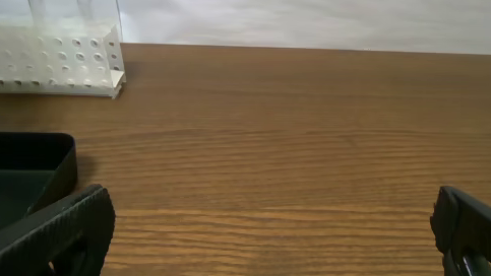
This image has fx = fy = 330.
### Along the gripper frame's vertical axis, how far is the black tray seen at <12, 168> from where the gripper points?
down by 0.138m

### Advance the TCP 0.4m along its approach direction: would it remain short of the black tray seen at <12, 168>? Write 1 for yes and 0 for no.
0

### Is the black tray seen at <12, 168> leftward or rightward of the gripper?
left

